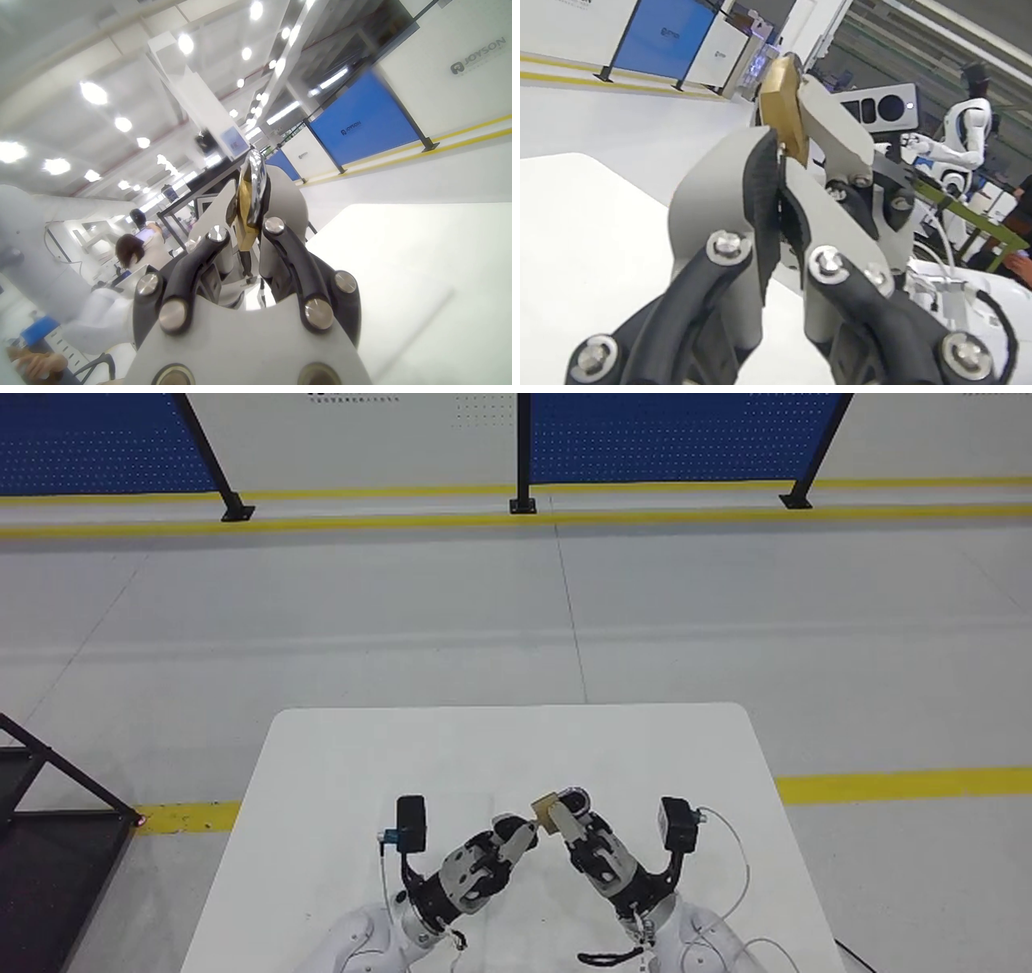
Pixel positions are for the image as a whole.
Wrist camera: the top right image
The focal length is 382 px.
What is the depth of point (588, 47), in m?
3.097
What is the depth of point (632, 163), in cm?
224.1
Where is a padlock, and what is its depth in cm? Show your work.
Pixel: (781, 115)
Edge pixels: (756, 114), (799, 109)
Size in pixels = √((799 − 756)² + (114 − 109)²) = 43 px
Real size ≈ 1.6 cm
Distance from the camera = focal length × real size / size in pixels = 382 × 1.6 / 43 = 14.2 cm
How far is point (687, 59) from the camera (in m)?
4.721
